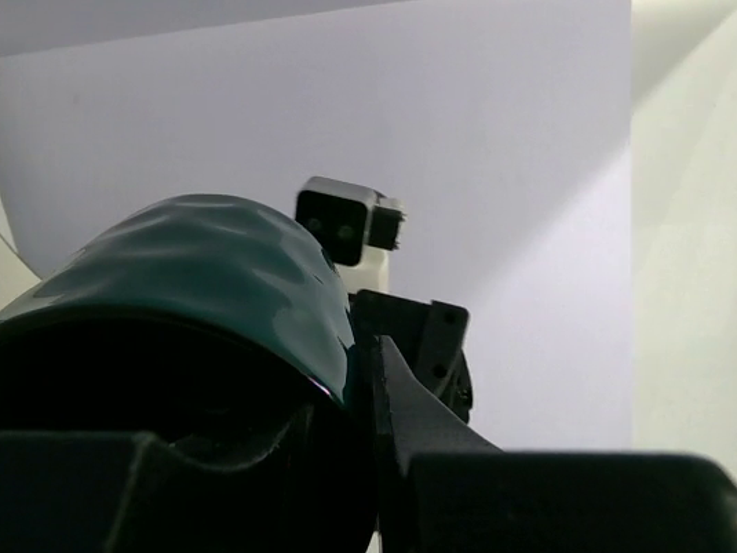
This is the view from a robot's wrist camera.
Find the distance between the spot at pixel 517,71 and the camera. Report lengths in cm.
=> 77.2
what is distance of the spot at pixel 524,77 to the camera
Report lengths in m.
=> 0.775
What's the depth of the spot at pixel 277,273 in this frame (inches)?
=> 4.6
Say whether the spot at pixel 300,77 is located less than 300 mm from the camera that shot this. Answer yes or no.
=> no
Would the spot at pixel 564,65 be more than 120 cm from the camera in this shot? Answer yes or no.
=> no
